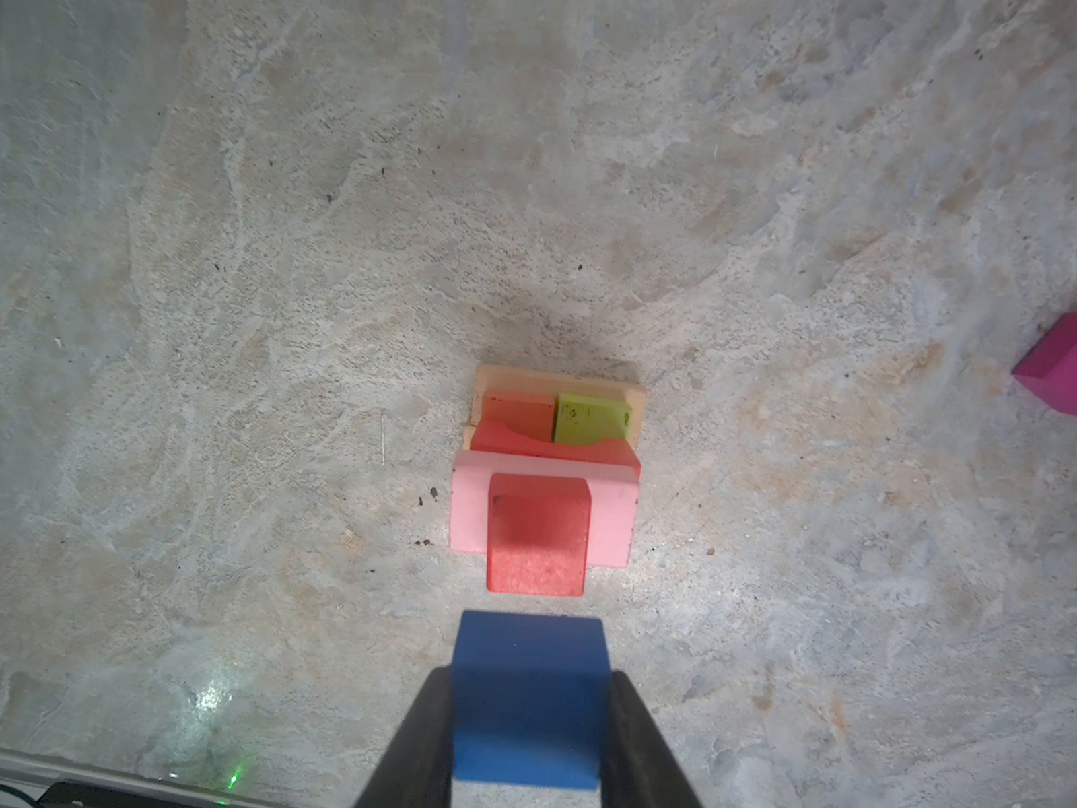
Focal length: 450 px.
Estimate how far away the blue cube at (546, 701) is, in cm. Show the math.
True size ≈ 2.6 cm
Endpoints: (452, 695), (606, 705)
Apparent size = √((606 - 452)² + (705 - 695)²) = 154 px
Distance from the camera = focal length · true size / apparent size = 450 · 2.6 / 154 = 7.6 cm
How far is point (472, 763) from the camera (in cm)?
7.7
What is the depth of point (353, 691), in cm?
26.2
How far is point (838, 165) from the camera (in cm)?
18.3
